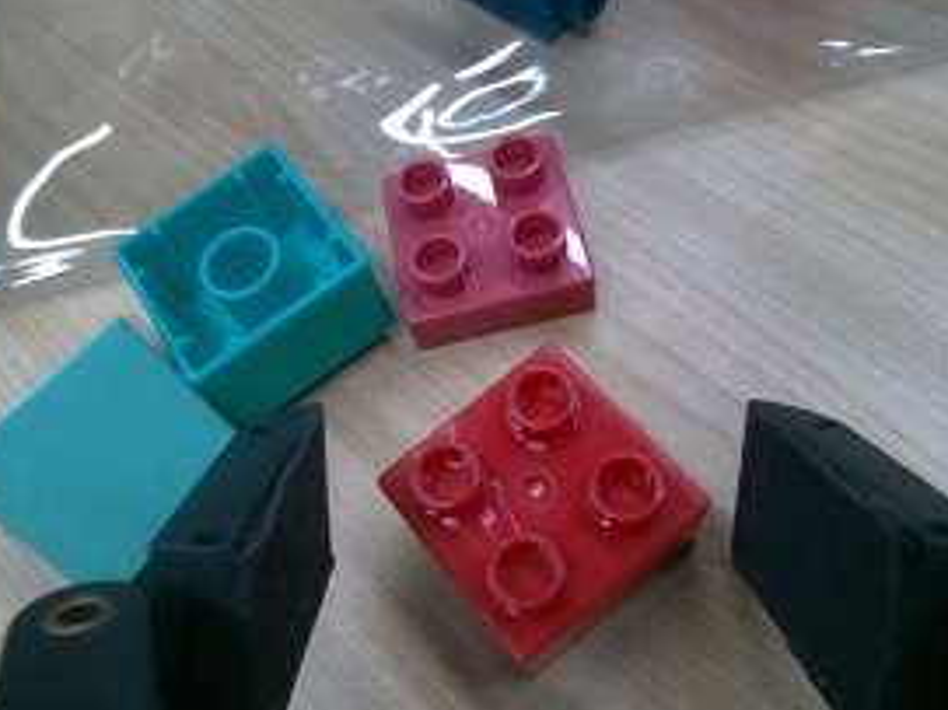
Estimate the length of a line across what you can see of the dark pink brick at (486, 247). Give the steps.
Actual size ≈ 3.1 cm
Endpoints: (466, 160), (506, 330)
Size in the image = √((506 - 466)² + (330 - 160)²) = 175 px
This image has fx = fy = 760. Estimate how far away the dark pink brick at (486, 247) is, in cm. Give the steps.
Distance from the camera = focal length · actual size / size in the image = 760 · 3.1 / 175 = 13.5 cm
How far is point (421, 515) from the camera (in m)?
0.100
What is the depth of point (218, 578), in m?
0.064
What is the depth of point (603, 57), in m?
0.150
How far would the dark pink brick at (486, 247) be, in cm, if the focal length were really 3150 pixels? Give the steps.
Distance from the camera = focal length · actual size / size in the image = 3150 · 3.1 / 175 = 55.8 cm
